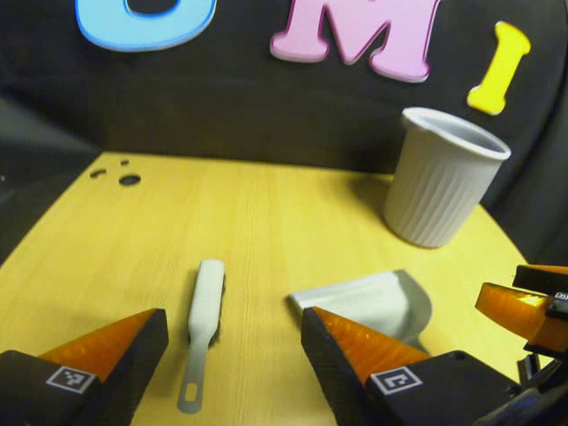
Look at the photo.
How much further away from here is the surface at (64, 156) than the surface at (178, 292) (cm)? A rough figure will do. 21 cm
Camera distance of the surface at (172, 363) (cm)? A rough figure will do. 28 cm
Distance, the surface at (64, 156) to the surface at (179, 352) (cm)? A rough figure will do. 65 cm
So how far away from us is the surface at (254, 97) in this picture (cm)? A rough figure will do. 56 cm
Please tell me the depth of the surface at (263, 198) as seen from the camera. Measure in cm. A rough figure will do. 60 cm
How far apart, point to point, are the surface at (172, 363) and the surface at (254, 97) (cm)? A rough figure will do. 56 cm
